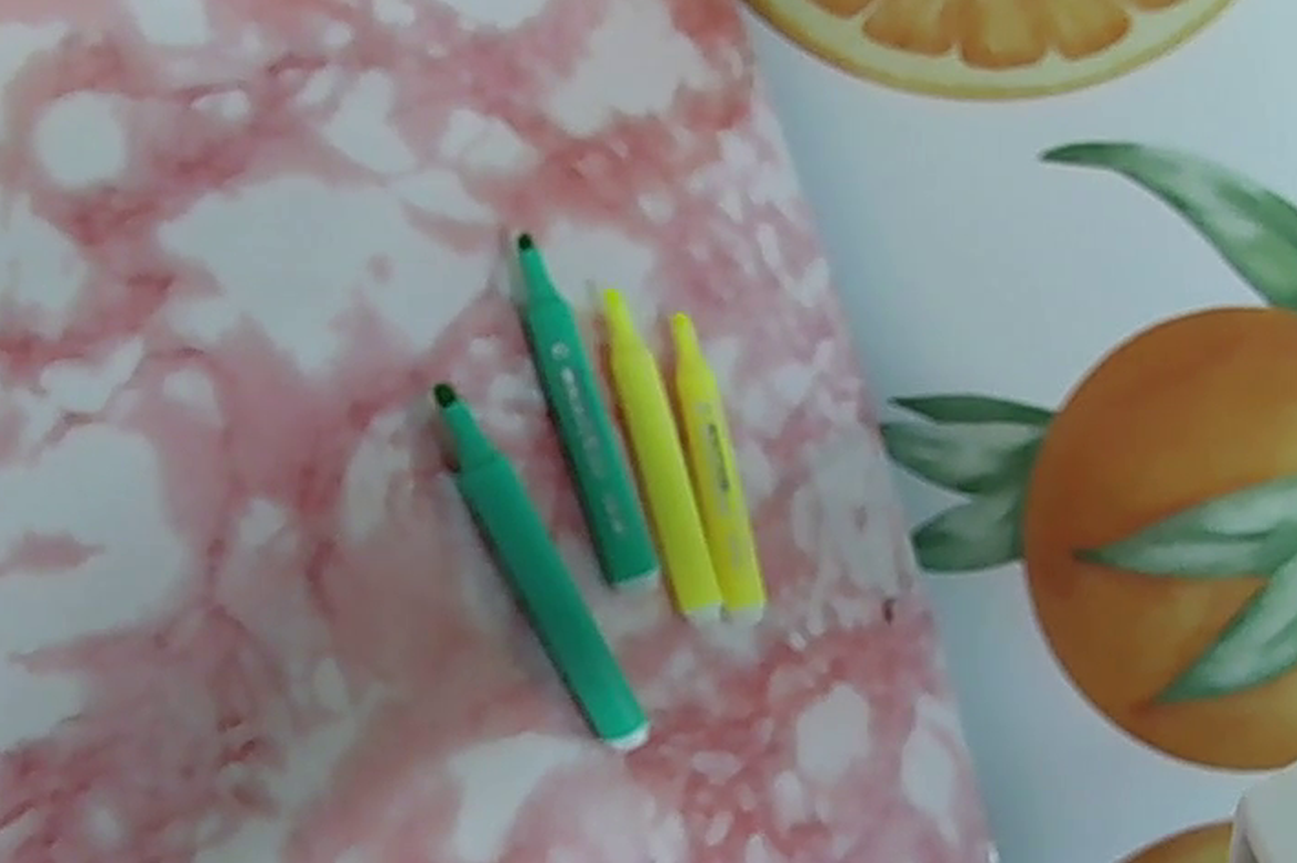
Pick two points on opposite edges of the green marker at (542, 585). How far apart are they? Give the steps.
Physical size: about 12.1 cm
Opposite edges: (437, 388), (630, 749)
Size in the image = sqrt((630 - 437)^2 + (749 - 388)^2) = 409 px
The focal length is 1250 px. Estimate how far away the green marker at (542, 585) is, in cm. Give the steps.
Distance from the camera = focal length * physical size / size in the image = 1250 * 12.1 / 409 = 37.0 cm
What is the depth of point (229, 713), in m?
0.26
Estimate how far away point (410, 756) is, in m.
0.31
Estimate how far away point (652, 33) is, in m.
0.54
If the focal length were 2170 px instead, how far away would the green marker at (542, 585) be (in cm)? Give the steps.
Distance from the camera = focal length * physical size / size in the image = 2170 * 12.1 / 409 = 64.2 cm
